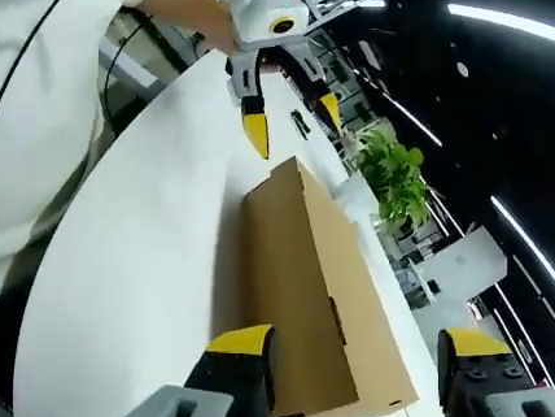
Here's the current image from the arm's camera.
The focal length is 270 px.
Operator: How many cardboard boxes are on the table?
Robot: There is one cardboard box on the table.
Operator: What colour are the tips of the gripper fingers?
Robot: Yellow
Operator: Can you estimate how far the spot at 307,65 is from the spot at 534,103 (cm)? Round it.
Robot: About 279cm.
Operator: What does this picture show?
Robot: A brown cardboard box sits on a white table between gripper fingers, with another gripper above it and a leafy plant and ceiling lights in the background.
